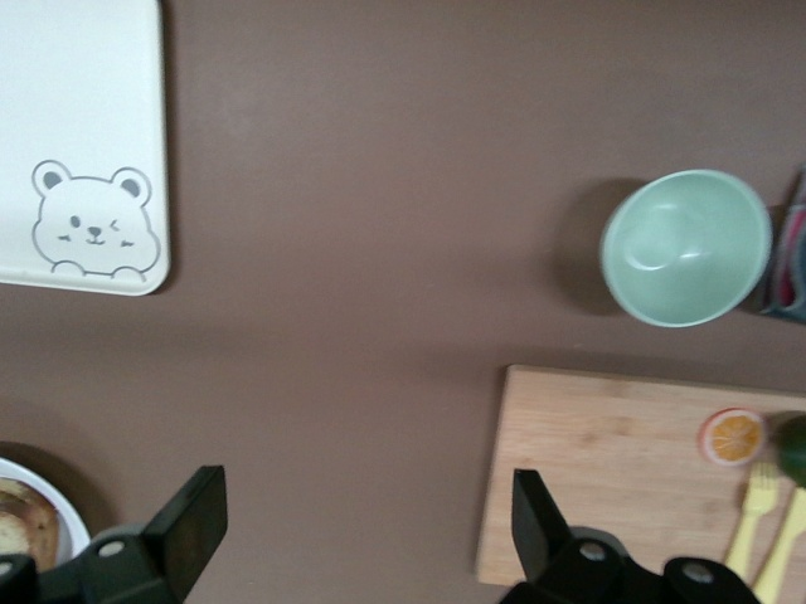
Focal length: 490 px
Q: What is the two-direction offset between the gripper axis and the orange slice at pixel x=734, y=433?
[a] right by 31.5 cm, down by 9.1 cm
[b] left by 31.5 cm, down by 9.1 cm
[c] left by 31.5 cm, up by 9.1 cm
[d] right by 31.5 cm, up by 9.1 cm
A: a
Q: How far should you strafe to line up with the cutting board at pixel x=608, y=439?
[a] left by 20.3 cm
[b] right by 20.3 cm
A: b
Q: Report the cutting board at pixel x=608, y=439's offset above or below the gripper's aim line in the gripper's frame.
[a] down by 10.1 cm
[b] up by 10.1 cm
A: a
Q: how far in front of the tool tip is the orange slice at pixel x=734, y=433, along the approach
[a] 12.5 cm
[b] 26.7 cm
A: b
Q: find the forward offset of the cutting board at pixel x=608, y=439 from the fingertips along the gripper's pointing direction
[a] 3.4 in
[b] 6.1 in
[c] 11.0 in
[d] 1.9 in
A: c
